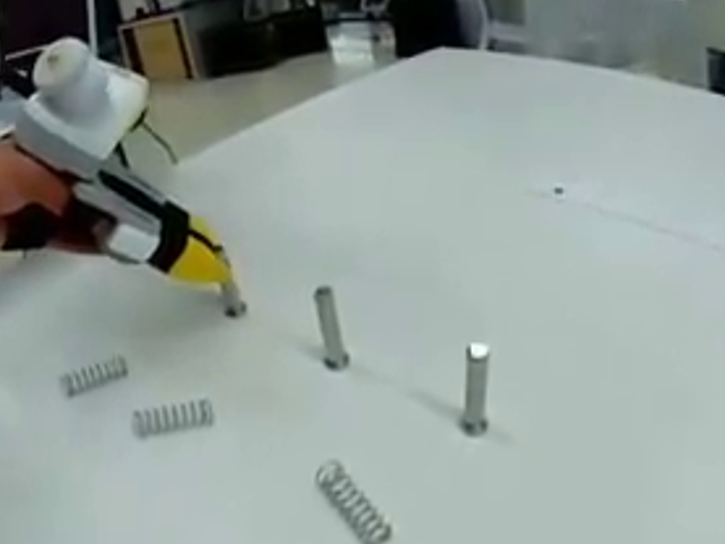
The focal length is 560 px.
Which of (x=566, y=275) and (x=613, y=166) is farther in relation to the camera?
(x=613, y=166)

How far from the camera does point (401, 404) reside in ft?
1.057

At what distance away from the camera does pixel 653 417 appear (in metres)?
0.289

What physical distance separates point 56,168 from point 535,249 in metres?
0.362

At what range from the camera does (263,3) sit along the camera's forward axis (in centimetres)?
504.3

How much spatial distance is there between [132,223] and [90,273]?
0.226 m

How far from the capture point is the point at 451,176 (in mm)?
584

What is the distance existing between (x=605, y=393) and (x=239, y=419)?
0.226m

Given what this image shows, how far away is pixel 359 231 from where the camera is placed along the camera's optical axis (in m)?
0.504

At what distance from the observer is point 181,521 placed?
26.3 cm

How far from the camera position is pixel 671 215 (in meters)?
0.482

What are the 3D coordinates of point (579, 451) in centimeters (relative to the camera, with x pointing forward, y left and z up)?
(27.7, -12.2, -9.4)

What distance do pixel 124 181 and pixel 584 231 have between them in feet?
1.239

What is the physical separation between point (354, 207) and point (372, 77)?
553mm

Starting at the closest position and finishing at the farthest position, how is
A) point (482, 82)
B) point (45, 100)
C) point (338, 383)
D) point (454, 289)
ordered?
point (45, 100) → point (338, 383) → point (454, 289) → point (482, 82)

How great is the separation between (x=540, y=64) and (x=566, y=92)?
213 mm

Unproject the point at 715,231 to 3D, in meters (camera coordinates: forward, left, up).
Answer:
(0.454, -0.338, 0.051)

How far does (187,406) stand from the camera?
0.330 meters

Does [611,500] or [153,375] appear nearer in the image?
[611,500]

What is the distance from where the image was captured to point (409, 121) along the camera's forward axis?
2.468 feet

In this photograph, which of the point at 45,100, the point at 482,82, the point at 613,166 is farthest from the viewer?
the point at 482,82

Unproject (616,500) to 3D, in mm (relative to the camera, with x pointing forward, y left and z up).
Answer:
(247, -134, -112)

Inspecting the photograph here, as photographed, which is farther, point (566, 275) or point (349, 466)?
point (566, 275)
